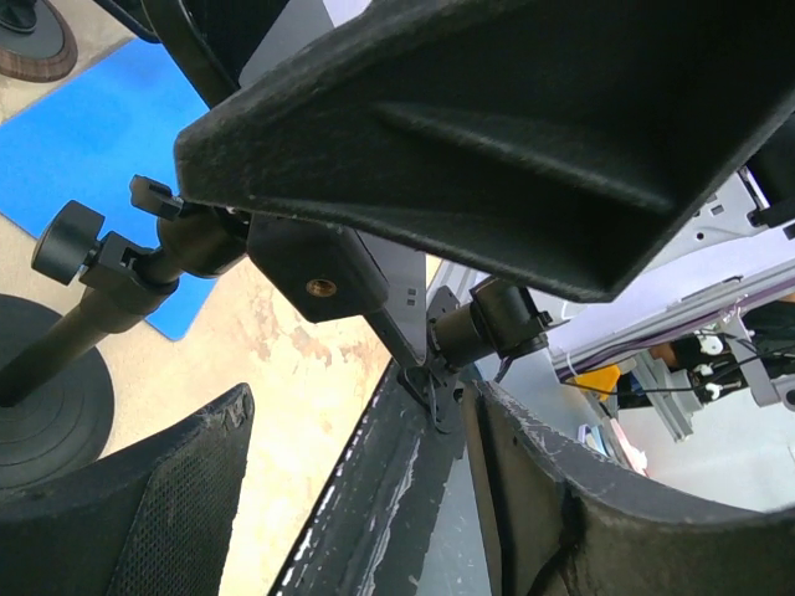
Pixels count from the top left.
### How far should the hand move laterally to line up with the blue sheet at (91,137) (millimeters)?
204 millimeters to the left.

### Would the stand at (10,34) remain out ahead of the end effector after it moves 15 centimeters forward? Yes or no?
Yes.

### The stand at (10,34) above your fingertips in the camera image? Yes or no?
Yes.

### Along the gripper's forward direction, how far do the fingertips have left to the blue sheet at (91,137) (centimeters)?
25.1 centimeters.

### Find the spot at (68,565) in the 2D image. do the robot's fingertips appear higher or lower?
Higher.

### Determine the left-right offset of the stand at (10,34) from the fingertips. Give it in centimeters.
24.4 centimeters to the left.

